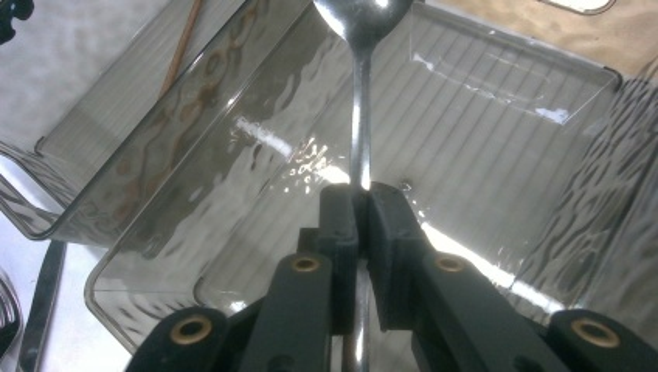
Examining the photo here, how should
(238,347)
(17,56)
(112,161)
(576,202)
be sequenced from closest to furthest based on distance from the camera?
(238,347)
(112,161)
(576,202)
(17,56)

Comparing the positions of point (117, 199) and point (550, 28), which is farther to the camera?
point (550, 28)

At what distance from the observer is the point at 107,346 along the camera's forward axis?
205mm

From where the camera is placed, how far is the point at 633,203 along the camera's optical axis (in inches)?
4.43

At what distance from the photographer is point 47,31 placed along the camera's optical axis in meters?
0.232

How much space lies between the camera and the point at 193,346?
5.3 cm

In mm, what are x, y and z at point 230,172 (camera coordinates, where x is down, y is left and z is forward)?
(-8, 51, 178)

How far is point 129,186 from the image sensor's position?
0.165 meters

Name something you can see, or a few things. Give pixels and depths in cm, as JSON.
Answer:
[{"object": "ribbed bin floor", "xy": [503, 117], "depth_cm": 20.6}, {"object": "spoon", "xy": [362, 19], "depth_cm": 12.1}]

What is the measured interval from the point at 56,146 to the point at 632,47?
39.0cm

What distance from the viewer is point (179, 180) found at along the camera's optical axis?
150 millimetres

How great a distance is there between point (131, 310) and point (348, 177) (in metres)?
0.132

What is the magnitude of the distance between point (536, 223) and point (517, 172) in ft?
0.101

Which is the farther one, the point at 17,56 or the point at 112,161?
the point at 17,56

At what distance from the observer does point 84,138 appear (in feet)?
0.845

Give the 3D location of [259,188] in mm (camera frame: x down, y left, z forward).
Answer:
(1, 43, 215)

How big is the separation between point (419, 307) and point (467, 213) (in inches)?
5.41

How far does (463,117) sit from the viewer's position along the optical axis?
0.691 ft
